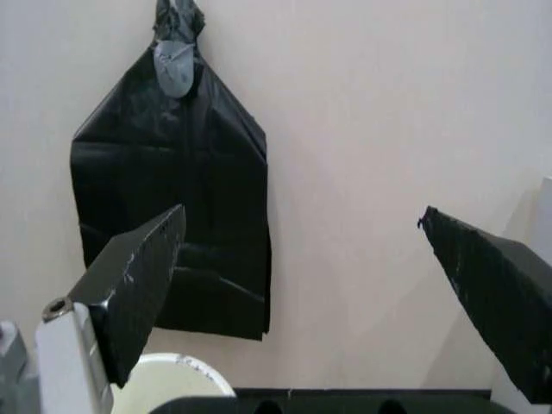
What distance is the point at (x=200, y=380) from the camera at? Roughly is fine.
The point at (x=200, y=380) sits about 0.36 m away.
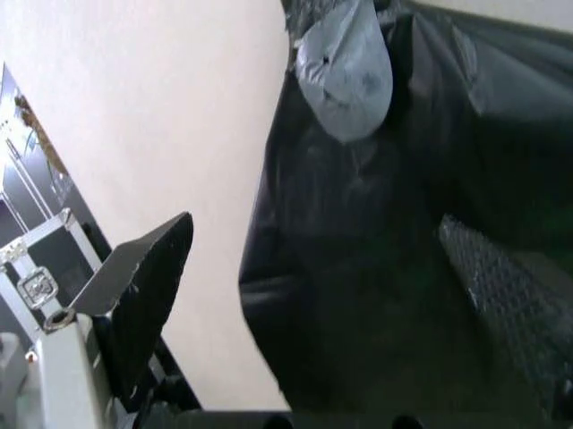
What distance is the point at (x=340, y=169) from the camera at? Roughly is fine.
The point at (x=340, y=169) sits about 0.20 m away.
